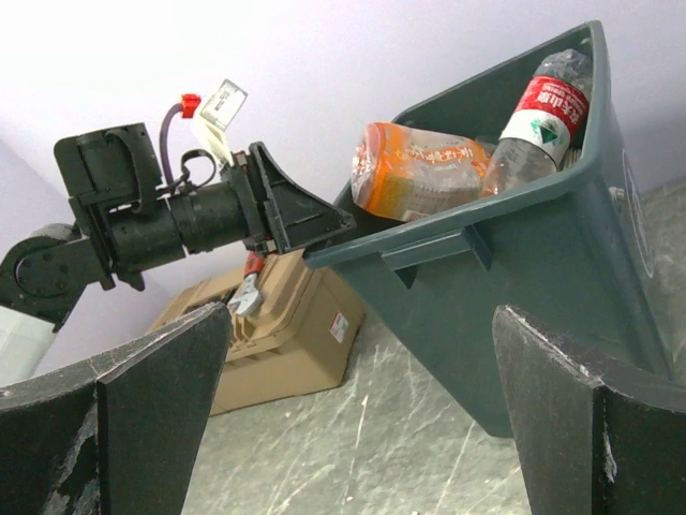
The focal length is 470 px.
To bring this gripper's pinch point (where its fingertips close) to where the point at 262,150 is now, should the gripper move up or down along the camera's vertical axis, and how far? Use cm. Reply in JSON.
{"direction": "up", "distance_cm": 11.0}

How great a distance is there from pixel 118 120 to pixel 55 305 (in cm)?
64.5

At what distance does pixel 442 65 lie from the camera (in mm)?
706

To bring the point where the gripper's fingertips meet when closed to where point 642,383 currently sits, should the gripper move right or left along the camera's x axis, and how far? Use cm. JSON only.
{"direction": "right", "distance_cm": 4.7}

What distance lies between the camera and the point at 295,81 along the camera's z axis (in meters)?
0.782

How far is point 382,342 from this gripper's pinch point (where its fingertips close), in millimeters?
727

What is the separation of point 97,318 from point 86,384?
1.062m

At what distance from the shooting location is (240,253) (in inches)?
41.11

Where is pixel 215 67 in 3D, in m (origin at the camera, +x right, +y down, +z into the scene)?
(-0.213, -0.322, 0.801)

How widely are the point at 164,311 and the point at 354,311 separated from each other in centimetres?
43.6

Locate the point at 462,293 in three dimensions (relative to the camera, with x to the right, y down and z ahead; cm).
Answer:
(10.2, 3.0, 38.9)

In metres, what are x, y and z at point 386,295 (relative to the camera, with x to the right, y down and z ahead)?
(0.041, 0.035, 0.427)

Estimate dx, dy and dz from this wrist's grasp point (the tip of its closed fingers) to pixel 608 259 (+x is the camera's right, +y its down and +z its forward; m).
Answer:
(0.188, -0.017, 0.175)

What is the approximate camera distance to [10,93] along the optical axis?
0.937m

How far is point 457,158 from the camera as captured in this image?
485 mm

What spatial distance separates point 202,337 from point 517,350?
85 millimetres

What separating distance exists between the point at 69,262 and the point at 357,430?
0.499m

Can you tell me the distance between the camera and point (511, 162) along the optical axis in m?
0.452

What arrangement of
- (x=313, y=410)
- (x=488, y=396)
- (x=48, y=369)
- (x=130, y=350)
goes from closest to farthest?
(x=130, y=350)
(x=488, y=396)
(x=313, y=410)
(x=48, y=369)

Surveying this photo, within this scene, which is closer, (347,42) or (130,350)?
(130,350)

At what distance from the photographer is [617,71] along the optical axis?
0.643m

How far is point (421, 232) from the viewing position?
34.8cm

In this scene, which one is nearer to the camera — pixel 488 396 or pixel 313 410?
pixel 488 396

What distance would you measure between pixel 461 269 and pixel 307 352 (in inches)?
18.79

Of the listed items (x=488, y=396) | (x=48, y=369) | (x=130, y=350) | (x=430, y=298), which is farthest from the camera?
(x=48, y=369)

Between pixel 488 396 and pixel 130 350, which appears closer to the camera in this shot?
pixel 130 350

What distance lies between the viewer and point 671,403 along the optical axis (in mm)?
64
